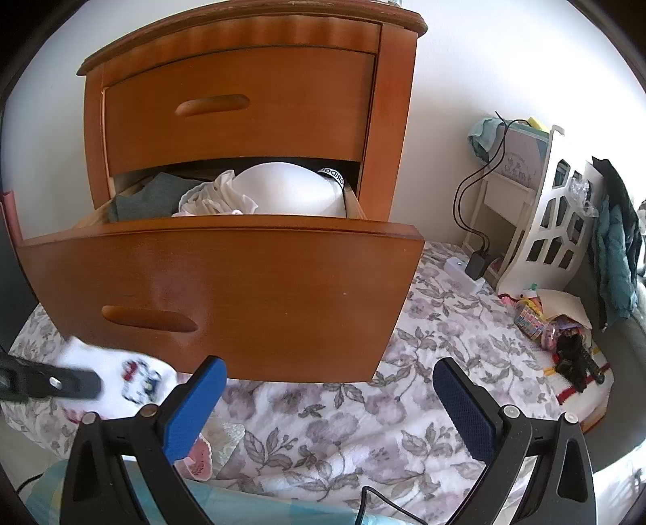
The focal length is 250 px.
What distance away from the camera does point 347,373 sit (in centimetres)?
19.8

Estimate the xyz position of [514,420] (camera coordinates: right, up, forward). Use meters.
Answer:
(0.061, -0.044, 0.054)

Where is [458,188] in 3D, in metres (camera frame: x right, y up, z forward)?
(0.397, 0.290, 0.635)

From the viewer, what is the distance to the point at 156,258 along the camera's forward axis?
0.121 metres

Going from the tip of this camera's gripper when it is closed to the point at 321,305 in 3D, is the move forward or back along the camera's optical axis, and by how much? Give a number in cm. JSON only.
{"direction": "forward", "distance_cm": 2.0}

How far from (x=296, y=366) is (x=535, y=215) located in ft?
1.941

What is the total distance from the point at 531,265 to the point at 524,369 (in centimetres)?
31.1

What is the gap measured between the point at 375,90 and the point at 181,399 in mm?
317

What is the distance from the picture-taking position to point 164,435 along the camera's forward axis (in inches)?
2.06

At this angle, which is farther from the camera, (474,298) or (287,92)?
(474,298)

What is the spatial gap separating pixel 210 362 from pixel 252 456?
8.84 inches

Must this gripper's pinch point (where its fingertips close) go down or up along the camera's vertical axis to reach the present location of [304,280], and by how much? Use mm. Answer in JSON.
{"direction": "up", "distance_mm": 39}

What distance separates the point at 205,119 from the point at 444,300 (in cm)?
54.2

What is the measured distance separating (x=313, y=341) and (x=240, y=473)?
209 millimetres

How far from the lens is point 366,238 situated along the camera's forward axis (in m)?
0.124

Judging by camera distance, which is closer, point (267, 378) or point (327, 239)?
point (327, 239)

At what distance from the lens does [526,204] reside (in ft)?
1.502

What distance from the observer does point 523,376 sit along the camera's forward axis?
340 mm

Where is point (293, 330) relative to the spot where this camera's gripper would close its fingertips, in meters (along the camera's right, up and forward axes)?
(-0.023, 0.006, 0.032)

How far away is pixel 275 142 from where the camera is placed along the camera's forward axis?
0.255 m

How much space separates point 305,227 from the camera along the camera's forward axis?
120 mm

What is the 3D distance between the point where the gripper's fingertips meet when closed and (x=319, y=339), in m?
0.041

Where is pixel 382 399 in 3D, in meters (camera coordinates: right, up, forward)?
(0.079, -0.161, 0.317)

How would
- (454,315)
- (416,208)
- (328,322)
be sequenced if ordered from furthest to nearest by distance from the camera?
(416,208) → (454,315) → (328,322)

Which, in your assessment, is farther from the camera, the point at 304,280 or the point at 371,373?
the point at 371,373

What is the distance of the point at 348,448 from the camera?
250 millimetres

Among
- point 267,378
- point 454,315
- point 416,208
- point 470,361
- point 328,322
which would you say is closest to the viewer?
point 328,322
